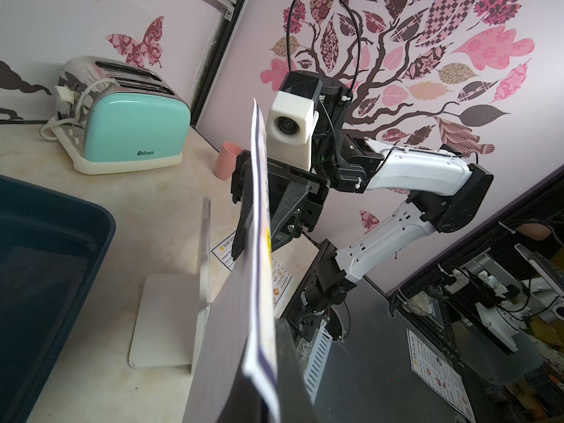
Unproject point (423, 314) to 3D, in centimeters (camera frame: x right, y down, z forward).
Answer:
(47.9, 32.8, 86.1)

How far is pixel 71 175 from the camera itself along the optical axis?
47.8cm

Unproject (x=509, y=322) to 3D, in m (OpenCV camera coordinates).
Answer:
(1.016, 0.466, 1.158)

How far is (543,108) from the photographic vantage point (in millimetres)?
592

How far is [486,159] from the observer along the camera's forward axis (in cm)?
66.4

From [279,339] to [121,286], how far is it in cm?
43.4

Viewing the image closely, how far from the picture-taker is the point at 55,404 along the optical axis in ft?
0.897

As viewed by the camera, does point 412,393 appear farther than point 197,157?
No

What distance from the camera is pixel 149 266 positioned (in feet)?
1.478

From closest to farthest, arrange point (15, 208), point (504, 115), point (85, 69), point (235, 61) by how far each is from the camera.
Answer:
point (15, 208) → point (85, 69) → point (504, 115) → point (235, 61)

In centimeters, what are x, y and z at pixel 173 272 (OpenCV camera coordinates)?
(-22.3, 11.6, 47.3)

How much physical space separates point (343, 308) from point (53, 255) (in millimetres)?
672

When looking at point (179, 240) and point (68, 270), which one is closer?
point (68, 270)

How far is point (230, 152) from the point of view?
2.380ft

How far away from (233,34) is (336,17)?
0.366 m

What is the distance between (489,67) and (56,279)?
995 mm

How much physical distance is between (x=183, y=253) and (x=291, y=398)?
50.6 cm

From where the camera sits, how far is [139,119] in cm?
50.2

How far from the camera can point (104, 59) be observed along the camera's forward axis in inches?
19.39

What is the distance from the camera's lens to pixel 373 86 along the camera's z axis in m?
0.708

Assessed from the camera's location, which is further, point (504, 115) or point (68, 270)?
point (504, 115)

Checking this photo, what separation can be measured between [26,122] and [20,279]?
0.422m

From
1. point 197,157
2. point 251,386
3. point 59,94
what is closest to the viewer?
point 251,386
